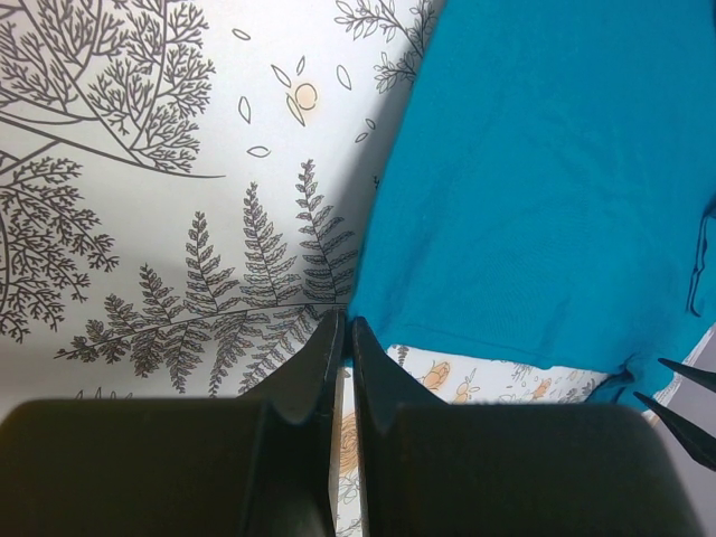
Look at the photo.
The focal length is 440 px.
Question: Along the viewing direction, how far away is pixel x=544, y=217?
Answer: 226 mm

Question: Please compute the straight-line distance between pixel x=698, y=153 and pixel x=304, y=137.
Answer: 310 mm

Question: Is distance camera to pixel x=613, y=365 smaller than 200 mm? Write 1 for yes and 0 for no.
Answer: 0

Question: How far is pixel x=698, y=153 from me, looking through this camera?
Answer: 301 mm

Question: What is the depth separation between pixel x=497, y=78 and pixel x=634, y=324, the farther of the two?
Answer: 208 mm

